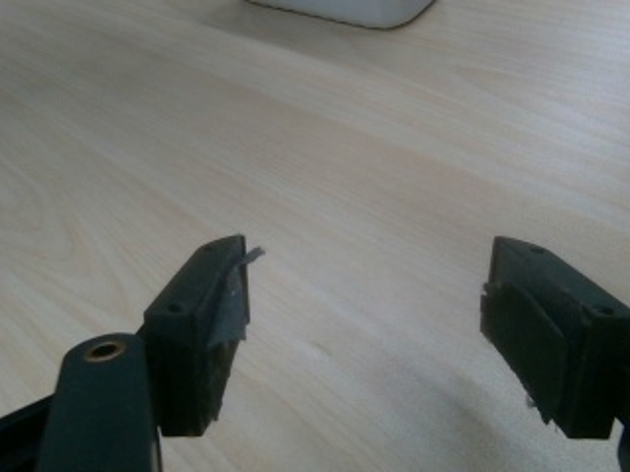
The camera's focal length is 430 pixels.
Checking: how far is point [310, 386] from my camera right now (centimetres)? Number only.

13.9

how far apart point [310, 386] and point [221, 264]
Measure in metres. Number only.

0.072

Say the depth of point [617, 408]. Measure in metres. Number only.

0.067

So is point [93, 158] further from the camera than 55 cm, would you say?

No

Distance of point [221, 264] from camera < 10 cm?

Yes

